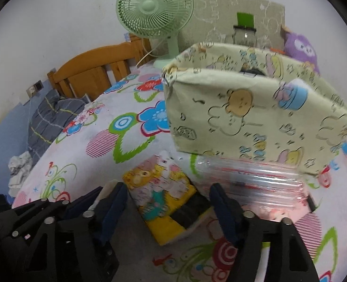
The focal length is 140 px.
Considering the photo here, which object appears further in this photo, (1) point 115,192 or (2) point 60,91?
(2) point 60,91

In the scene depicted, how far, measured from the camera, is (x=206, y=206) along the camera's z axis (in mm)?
98

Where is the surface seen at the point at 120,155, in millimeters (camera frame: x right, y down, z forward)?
(-68, 19, 179)

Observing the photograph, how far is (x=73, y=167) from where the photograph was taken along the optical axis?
174mm

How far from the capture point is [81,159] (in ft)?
0.604

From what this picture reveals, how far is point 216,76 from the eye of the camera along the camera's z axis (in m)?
0.086

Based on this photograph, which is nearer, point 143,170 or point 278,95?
point 278,95

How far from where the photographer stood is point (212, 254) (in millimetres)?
88

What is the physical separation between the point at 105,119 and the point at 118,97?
84 mm

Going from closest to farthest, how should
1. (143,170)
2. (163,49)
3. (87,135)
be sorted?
(143,170), (87,135), (163,49)

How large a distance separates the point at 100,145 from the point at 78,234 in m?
0.167

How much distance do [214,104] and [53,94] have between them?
4.110ft

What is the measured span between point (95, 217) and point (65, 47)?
105.8 cm

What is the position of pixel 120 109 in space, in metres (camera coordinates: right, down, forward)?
(-0.103, -0.062, 0.264)

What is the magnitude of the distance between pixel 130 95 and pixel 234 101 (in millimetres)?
259

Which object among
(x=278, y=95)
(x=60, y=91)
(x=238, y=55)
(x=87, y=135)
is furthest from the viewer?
(x=60, y=91)

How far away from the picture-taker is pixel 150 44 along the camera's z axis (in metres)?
0.521

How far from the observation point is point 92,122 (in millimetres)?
251

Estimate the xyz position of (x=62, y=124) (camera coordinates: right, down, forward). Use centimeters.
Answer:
(-60.9, -9.9, 62.8)

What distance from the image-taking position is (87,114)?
275mm

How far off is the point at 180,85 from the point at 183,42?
1.751ft

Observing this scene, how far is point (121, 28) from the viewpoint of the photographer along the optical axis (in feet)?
1.575

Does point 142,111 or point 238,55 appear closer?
point 238,55
